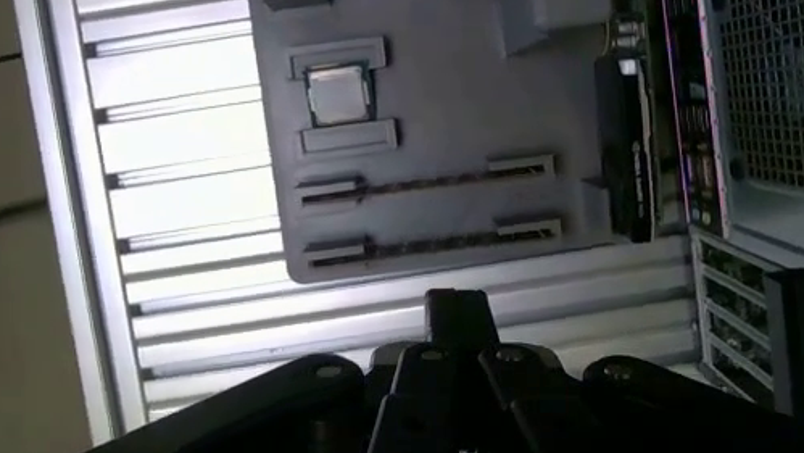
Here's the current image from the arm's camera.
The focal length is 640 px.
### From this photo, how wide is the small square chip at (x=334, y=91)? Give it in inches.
about 1.4 in

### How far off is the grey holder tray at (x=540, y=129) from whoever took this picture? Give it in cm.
about 37.2 cm

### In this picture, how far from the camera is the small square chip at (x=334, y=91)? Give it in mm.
about 361 mm

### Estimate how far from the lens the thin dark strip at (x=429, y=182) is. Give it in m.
about 0.372 m

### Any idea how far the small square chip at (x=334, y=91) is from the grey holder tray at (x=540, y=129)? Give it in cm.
about 12.1 cm

